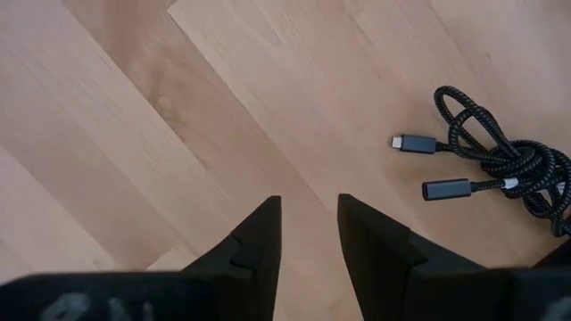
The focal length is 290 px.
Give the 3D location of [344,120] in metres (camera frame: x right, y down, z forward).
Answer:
(0.042, -0.028, 0.202)

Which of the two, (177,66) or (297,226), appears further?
(297,226)

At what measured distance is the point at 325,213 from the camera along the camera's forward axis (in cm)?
21.1

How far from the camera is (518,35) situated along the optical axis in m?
0.201

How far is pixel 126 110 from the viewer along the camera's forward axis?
0.192 meters

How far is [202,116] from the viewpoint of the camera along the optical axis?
0.195 meters

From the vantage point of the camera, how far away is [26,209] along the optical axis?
0.196m

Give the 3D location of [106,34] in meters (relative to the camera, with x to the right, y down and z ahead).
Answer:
(-0.114, -0.081, 0.185)

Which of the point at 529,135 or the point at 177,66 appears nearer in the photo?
the point at 177,66

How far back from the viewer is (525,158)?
0.183 meters

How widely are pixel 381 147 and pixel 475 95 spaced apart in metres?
0.077

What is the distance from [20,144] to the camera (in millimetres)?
190

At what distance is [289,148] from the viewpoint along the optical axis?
20.2 centimetres

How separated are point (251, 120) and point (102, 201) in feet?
0.386

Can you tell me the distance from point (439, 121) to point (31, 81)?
0.906ft

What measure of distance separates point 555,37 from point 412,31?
10.4cm

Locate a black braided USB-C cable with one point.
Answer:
(504,160)
